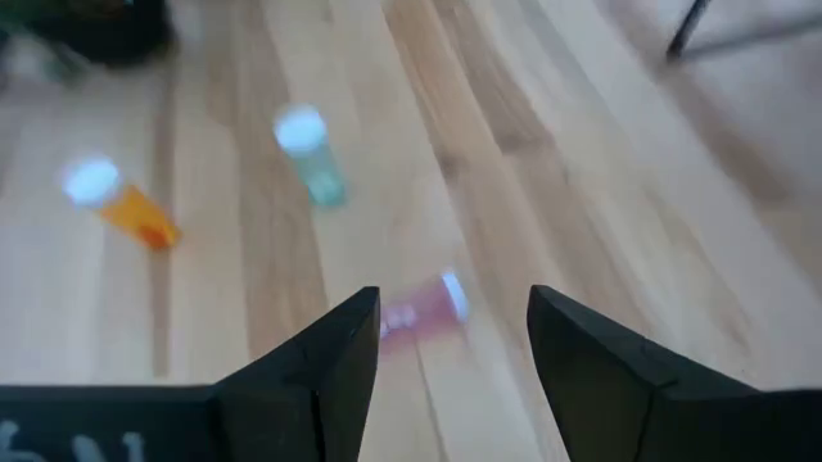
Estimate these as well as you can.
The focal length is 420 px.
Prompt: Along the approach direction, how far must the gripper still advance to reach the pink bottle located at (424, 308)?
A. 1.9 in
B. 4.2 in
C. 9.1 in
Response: B

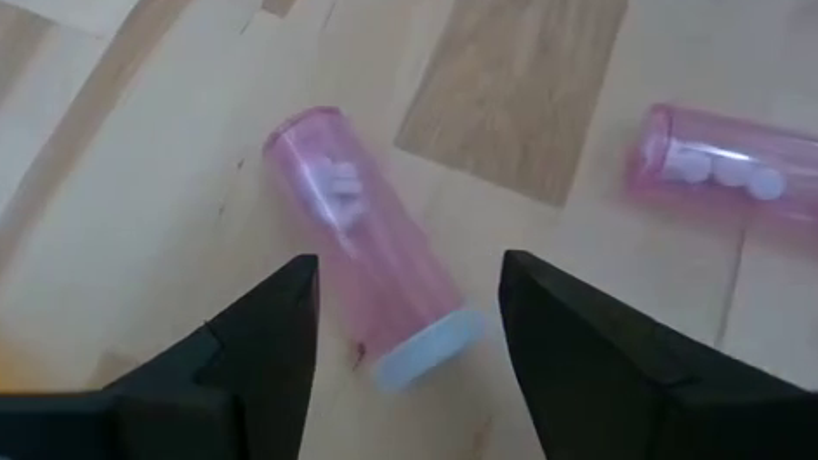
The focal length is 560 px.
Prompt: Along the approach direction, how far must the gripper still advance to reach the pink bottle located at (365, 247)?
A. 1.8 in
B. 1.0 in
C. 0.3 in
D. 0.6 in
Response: B

